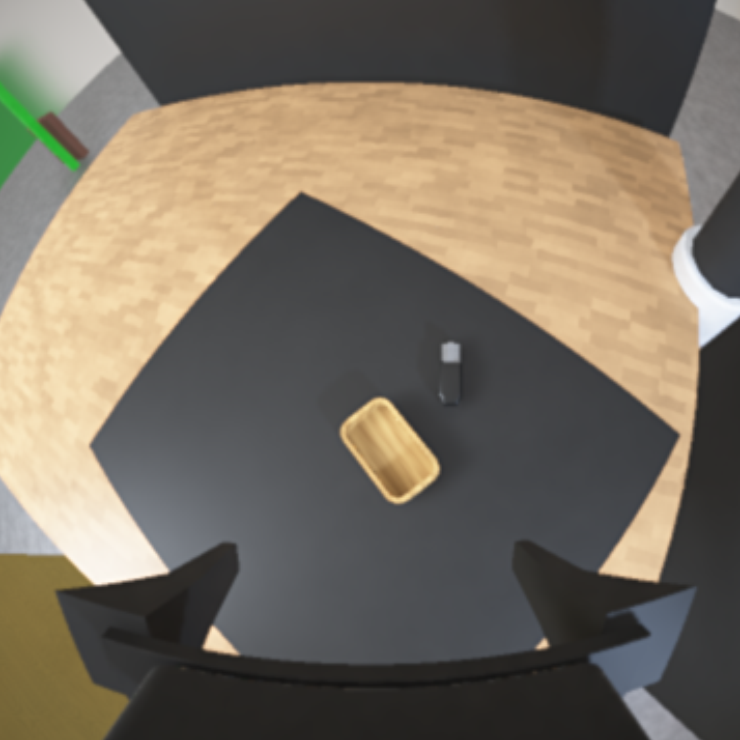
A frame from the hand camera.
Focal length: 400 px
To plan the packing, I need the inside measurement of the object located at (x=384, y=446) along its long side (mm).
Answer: approx. 62 millimetres
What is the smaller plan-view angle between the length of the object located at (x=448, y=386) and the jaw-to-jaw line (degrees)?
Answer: approx. 85°
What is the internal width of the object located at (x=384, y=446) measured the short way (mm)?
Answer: approx. 35 millimetres
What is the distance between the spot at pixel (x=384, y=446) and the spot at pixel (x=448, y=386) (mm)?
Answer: approx. 61 millimetres
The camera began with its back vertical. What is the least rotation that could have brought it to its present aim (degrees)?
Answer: approx. 67°
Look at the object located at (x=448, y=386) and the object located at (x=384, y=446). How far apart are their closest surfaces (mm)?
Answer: approx. 28 millimetres
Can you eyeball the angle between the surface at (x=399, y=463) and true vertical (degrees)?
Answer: approx. 90°
